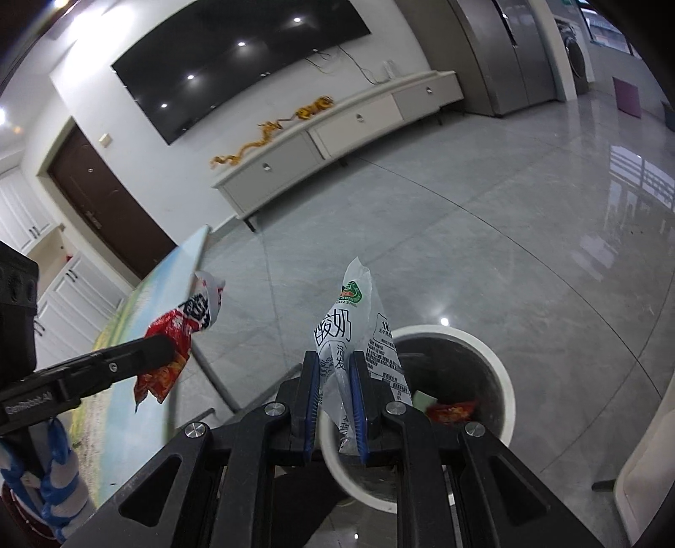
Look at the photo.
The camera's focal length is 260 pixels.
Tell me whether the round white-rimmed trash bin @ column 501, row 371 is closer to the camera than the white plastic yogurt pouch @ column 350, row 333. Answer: no
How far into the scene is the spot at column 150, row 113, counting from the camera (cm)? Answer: Its depth is about 103.6 cm.
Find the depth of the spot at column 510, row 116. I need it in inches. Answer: The depth is 46.6 in.
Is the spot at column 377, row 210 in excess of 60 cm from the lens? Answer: yes
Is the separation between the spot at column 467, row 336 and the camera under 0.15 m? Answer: no
